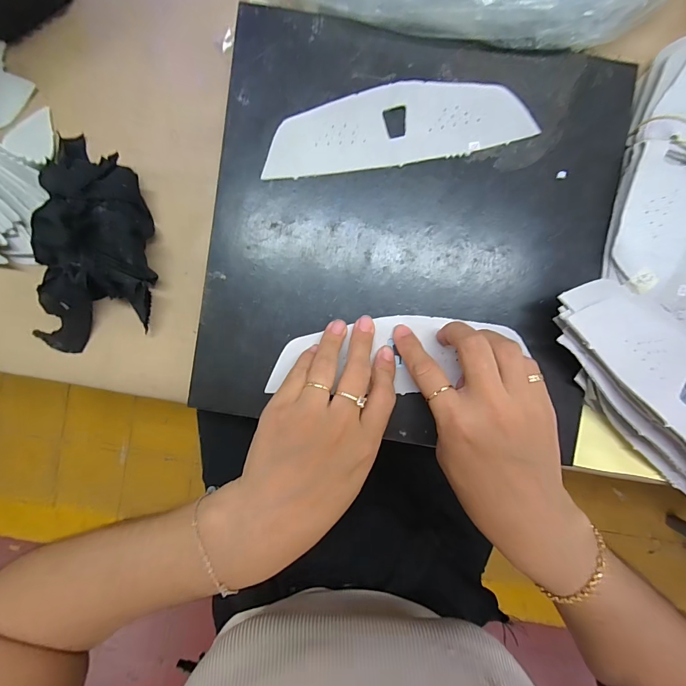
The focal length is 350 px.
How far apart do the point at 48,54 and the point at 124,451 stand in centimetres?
103.2

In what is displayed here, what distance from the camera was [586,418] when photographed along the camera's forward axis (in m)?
0.291

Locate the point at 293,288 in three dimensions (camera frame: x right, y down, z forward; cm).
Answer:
(-3.8, -4.2, 26.8)

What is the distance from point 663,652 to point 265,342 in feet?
1.114

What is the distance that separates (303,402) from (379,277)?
0.114 m

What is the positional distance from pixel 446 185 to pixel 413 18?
117 millimetres

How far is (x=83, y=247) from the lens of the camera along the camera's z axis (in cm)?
24.6

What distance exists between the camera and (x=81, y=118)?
0.936ft

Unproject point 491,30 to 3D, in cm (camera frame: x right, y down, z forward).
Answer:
(10.4, -21.9, 24.7)

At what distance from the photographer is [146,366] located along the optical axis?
0.293 metres

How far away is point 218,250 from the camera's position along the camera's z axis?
0.268 metres

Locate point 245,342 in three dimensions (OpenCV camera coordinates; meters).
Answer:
(-0.075, 0.000, 0.270)

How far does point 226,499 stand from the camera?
19.8 cm

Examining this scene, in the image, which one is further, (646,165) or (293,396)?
(646,165)

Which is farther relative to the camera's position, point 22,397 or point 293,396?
point 22,397

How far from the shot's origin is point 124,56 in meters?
0.288

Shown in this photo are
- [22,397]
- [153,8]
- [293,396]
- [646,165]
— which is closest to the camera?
[293,396]

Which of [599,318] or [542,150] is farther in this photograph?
[542,150]

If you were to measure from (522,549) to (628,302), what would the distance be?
0.591ft

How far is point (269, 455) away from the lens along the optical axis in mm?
199

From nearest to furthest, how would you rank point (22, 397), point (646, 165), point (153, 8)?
point (646, 165), point (153, 8), point (22, 397)

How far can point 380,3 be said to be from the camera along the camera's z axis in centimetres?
24.7

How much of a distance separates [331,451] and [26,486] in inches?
51.85
